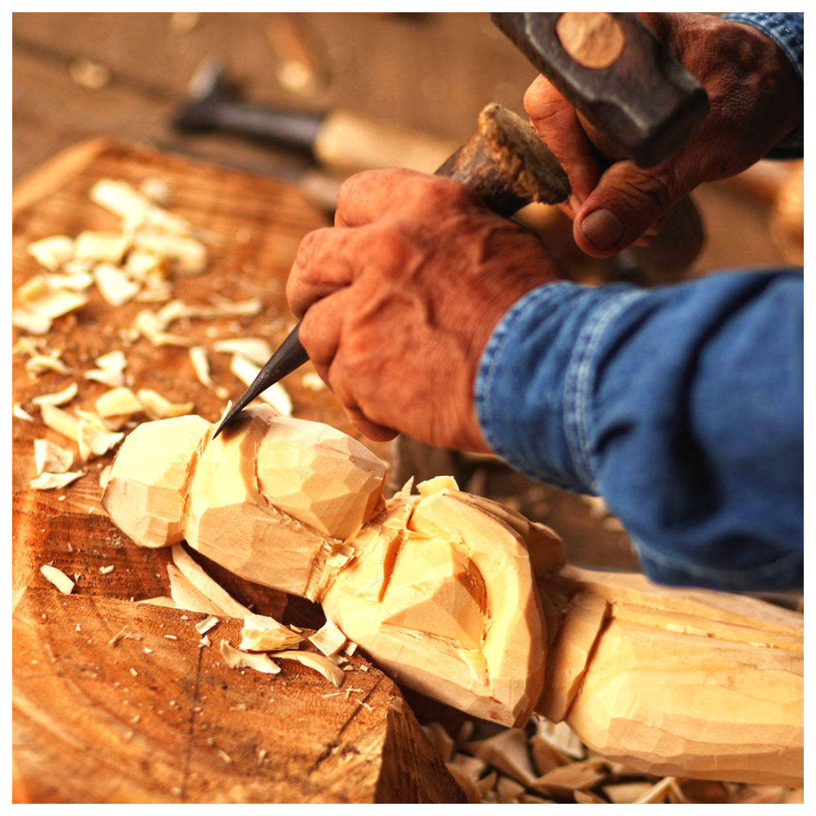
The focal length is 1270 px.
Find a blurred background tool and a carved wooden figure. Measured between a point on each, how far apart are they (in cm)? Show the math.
Blurred background tool: pixel (305, 130), depth ≈ 100.3 cm
Carved wooden figure: pixel (474, 597), depth ≈ 50.5 cm
Gap across the image ≈ 31.5 cm
Depth gap = 100.3 − 50.5 = 49.8 cm
Total distance = √(gap across the image² + depth gap²) = √(31.5² + 49.8²) = 58.9 cm
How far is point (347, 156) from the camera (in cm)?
94.4
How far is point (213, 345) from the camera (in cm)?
66.4
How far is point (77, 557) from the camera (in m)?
0.535
